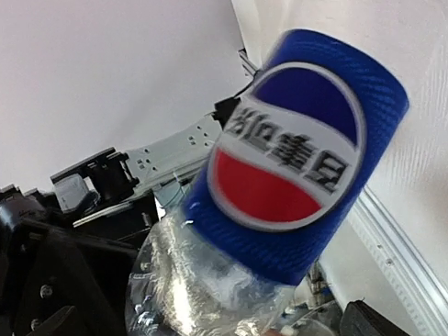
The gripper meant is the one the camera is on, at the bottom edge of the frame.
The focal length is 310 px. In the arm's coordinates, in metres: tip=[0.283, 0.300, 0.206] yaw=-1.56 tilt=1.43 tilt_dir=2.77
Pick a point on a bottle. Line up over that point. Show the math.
Bottle: pixel (222, 263)
Spot straight below the gripper: (231, 321)
Gap right in the image ≈ -0.019 m
Gap up in the image ≈ -0.003 m
Image right, in the arm's axes = (cos(yaw), sin(yaw)) = (cos(-1.56), sin(-1.56)) = (0.011, -1.000)
Image up, in the arm's axes = (-sin(yaw), cos(yaw)) = (1.000, 0.011)
Move = gap right × image right + gap up × image up = -0.019 × (0.011, -1.000) + (-0.003) × (1.000, 0.011) = (-0.003, 0.019) m
Goal = tip + move = (0.283, 0.300) + (-0.003, 0.019) = (0.280, 0.319) m
Distance to move = √((-0.003)² + 0.019²) = 0.019 m
Already lined up (within 0.02 m)? 0.019 < 0.02, so yes
